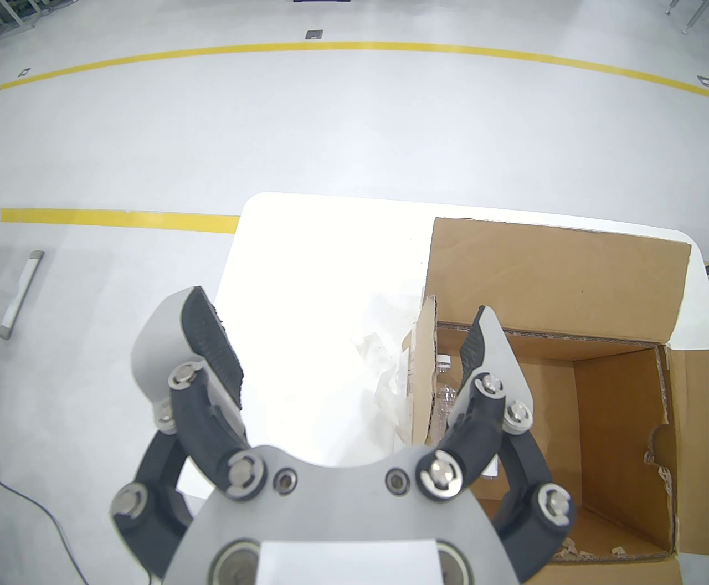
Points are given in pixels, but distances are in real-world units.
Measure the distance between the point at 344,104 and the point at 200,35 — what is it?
55.14 inches

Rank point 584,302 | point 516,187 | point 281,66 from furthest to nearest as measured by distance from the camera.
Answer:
point 281,66 → point 516,187 → point 584,302

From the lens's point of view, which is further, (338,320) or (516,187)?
(516,187)

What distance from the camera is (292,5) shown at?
6.051 ft

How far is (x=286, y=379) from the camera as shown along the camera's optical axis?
1.509 feet

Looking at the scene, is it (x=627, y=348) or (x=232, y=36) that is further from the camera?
(x=232, y=36)

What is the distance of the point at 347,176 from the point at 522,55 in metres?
1.48

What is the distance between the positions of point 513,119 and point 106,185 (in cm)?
230.2

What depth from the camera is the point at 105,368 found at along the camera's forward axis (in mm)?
1088

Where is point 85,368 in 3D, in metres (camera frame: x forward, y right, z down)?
(1.089, -1.140, 0.326)

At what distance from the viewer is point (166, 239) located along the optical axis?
1.27 meters

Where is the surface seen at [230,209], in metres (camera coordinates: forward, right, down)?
(1.302, -0.572, -0.422)

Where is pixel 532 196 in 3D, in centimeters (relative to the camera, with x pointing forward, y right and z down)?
(123.7, 90.7, -47.1)

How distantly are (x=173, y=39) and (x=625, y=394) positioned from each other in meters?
3.04

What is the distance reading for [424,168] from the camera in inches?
51.83

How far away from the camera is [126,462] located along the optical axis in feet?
3.17

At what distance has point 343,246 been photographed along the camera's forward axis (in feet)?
1.75

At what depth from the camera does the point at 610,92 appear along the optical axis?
1436 mm

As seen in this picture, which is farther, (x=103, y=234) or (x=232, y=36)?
(x=232, y=36)

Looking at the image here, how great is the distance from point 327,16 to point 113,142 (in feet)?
5.54

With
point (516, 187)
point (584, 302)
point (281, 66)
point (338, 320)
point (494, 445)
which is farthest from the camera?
point (281, 66)

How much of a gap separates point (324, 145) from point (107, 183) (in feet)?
4.09

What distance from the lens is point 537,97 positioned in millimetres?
1435
